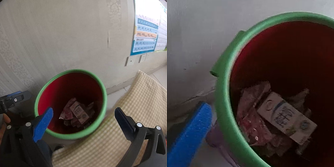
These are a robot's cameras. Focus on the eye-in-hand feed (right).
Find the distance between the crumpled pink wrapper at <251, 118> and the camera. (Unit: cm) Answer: 37.0
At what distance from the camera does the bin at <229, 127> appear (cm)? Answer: 18.1
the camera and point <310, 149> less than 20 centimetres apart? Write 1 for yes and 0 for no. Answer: 0
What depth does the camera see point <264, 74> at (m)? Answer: 0.382
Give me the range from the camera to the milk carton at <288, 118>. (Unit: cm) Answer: 36.2
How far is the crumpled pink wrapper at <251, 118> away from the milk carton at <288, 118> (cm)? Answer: 6.9
